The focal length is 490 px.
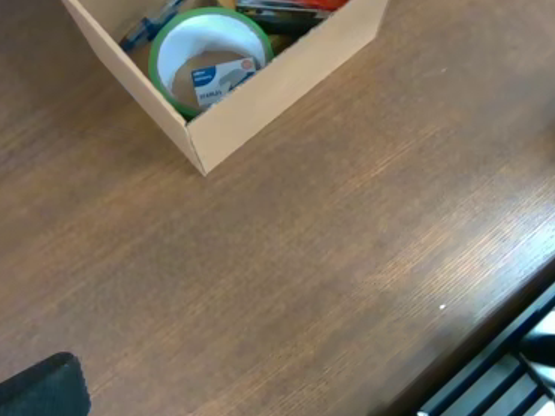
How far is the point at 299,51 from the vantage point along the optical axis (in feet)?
1.032

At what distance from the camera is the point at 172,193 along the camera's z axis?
0.386 meters

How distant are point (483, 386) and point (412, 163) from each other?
180 millimetres

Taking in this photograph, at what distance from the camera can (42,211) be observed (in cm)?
38.1

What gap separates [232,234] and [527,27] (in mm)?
327

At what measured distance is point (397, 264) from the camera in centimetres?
37.6

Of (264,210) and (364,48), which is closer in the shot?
(264,210)

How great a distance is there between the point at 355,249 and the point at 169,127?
16.4cm

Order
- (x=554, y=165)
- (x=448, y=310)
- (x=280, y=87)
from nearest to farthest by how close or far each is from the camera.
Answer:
(x=280, y=87) → (x=448, y=310) → (x=554, y=165)

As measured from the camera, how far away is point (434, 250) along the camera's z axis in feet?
1.244

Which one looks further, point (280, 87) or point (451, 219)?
point (451, 219)

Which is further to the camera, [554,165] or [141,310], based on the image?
[554,165]

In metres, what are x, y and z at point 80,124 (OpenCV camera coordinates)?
(-0.153, -0.065, 0.397)

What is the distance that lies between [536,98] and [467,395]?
10.32 inches

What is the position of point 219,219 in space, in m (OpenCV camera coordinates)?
(-0.044, 0.009, 0.382)

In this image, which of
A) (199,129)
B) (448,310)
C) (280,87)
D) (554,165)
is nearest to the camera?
(199,129)

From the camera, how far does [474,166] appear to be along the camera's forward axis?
39.5cm

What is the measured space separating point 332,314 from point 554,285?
17.4 centimetres

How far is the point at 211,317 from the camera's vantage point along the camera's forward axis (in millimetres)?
366

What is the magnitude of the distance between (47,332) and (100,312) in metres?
0.039

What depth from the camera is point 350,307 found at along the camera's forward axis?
36.9cm

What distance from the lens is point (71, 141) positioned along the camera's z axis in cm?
39.4

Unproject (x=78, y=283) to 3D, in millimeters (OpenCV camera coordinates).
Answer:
(-144, 55, 371)
